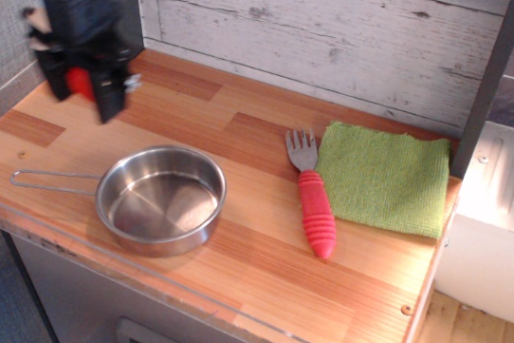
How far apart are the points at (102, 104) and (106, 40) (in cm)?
4.6
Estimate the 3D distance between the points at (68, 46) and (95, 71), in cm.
2.5
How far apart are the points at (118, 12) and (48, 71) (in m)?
0.071
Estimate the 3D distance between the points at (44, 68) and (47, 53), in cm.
1.7
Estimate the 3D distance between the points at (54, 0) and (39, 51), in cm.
5.7
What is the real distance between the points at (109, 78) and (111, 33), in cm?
3.2
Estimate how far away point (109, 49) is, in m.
0.388
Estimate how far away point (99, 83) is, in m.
0.397
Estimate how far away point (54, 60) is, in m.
0.427
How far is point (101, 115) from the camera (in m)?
0.424
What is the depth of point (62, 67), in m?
0.439
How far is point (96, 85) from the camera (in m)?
0.401
